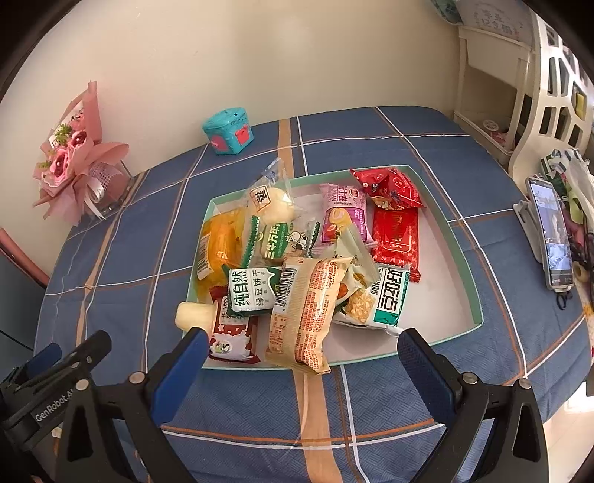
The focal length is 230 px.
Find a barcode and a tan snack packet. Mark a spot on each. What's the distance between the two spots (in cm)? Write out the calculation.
Barcode: at (283, 289), depth: about 17.8 cm
Tan snack packet: at (310, 282), depth: about 16.7 cm
Offset across the image: about 2.2 cm
Depth offset = 17.8 - 16.7 = 1.1 cm
Distance = sqrt(offset across the image^2 + depth offset^2) = sqrt(2.2^2 + 1.1^2) = 2.5 cm
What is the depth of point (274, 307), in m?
0.177
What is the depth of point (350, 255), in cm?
19.7
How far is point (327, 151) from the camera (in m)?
0.366
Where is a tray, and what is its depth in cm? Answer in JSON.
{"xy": [442, 305], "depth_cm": 19.8}
